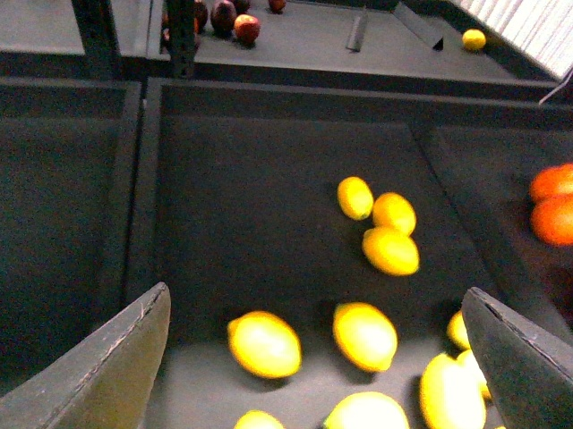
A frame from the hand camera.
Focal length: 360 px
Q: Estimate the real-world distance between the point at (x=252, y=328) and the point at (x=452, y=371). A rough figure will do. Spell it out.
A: Twenty-three centimetres
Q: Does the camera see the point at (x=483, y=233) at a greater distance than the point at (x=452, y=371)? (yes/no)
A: Yes
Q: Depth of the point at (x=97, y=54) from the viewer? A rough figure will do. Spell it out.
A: Sixty-six centimetres
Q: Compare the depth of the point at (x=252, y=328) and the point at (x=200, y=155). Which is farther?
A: The point at (x=200, y=155)
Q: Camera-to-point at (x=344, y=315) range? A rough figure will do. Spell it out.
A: Forty-four centimetres
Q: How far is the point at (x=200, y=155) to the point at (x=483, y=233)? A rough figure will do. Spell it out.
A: Fifty-three centimetres
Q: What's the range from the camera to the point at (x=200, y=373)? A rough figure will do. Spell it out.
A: Forty centimetres
